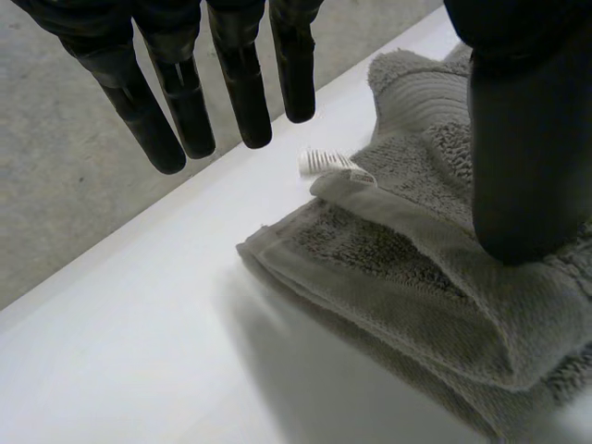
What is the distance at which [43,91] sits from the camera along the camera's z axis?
54.7 cm

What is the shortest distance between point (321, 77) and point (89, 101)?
1.399 feet

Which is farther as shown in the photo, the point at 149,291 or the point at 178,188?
the point at 178,188

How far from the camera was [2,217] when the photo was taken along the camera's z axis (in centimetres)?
56.5

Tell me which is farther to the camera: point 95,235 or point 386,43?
point 386,43

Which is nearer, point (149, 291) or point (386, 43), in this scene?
point (149, 291)

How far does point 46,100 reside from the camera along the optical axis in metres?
0.552

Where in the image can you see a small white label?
[326,162]

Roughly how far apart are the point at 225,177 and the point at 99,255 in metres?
0.221

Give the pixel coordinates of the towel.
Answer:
(416, 268)

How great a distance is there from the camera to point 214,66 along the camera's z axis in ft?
2.114

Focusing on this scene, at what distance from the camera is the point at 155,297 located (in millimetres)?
311

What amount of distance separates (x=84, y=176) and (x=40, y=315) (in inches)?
10.05

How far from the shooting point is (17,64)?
1.730 ft

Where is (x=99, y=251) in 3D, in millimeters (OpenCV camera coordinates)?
(-306, 40, 559)

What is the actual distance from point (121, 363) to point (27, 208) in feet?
1.524

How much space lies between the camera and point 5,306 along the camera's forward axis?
0.591 meters

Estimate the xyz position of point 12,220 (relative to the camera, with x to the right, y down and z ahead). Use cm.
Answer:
(-45.2, -0.7, 57.1)

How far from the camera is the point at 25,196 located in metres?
0.571
